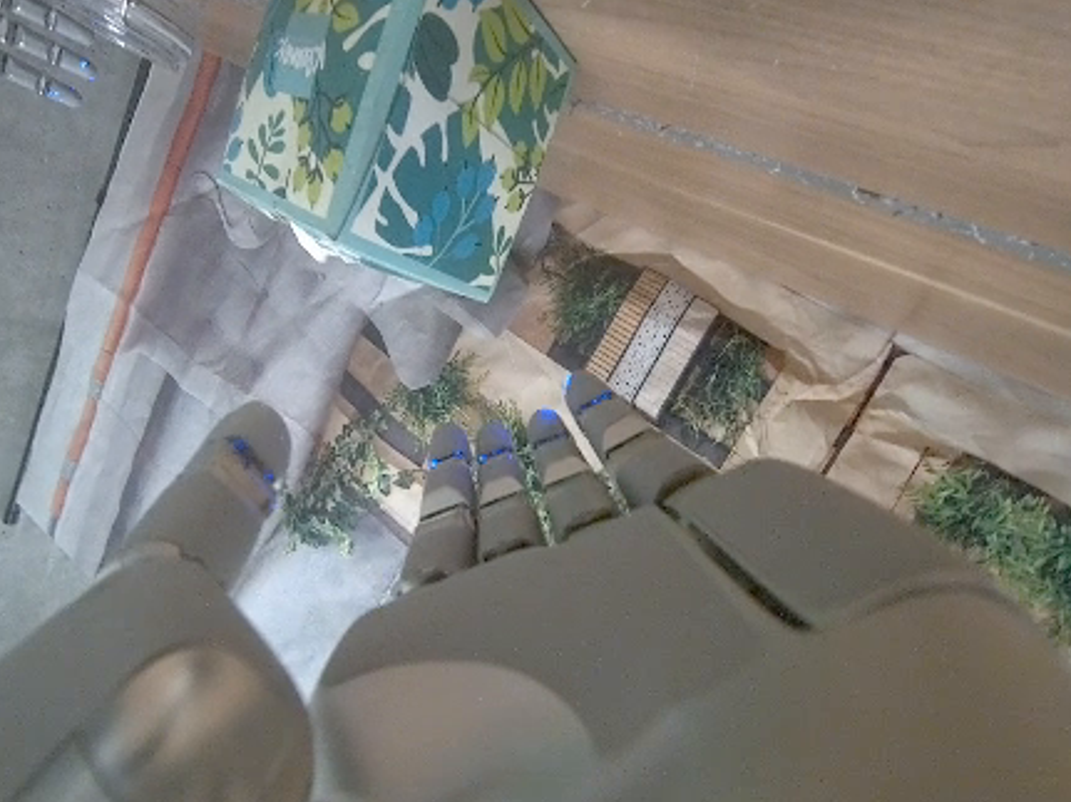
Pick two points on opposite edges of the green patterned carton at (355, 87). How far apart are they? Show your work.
Physical span ≈ 14.5 cm
Endpoints: (254, 57), (544, 144)
Apparent span = sqrt((544 - 254)^2 + (144 - 57)^2) = 303 px
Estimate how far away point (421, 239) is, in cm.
26.0
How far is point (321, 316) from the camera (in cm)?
76.4
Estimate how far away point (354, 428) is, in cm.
72.4
